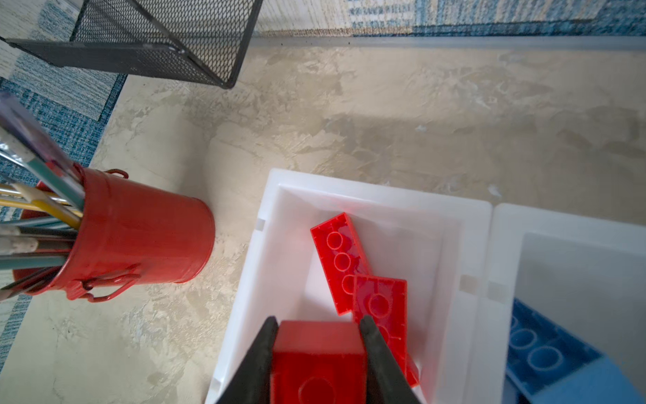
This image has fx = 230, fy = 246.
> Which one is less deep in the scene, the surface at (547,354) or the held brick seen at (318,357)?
The held brick seen at (318,357)
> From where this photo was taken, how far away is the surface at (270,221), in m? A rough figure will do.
0.14 m
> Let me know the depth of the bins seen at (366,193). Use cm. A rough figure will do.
12 cm
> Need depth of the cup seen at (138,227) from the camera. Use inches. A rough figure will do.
7 in
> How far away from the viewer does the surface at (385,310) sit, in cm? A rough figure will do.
14 cm
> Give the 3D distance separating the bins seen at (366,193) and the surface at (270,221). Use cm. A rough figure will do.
6 cm
